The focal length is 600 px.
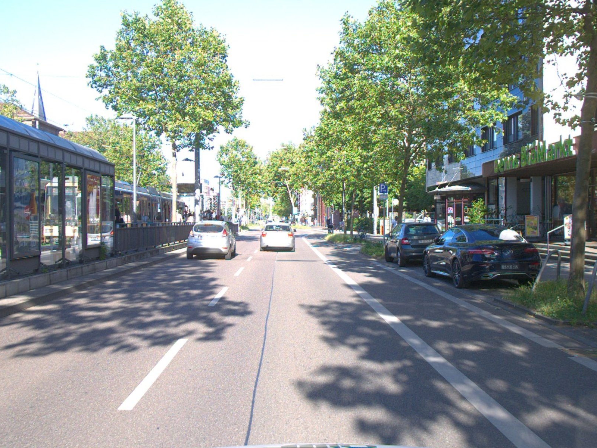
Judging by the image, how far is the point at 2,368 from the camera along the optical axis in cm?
613

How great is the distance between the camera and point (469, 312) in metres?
10.6

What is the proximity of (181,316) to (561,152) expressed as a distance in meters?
17.6

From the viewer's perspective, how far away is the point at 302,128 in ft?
161

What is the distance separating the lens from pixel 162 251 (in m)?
23.8

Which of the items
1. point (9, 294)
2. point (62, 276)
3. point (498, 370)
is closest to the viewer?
point (498, 370)

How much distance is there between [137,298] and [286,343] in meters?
4.84

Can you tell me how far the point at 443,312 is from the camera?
34.5 feet

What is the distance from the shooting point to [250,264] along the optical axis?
2063 cm

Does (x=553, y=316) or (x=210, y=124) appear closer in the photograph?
(x=553, y=316)

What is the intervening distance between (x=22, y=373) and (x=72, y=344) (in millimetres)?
1495

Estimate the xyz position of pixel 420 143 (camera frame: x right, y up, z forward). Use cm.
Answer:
(503, 314, 2482)

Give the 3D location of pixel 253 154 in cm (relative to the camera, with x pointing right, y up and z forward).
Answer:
(-574, 854, 7703)

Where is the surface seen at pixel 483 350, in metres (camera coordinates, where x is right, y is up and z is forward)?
(2.29, -1.49, 7.47)

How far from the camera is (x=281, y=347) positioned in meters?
7.46

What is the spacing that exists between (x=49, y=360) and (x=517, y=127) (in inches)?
1317

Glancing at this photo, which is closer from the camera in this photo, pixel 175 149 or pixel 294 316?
pixel 294 316

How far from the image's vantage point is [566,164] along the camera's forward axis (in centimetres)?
2537

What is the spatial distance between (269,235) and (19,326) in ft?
69.2

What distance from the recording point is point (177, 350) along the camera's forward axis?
7167mm

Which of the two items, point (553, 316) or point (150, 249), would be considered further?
point (150, 249)

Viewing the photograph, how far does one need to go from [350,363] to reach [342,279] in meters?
9.68

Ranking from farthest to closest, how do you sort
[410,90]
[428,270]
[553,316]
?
1. [410,90]
2. [428,270]
3. [553,316]
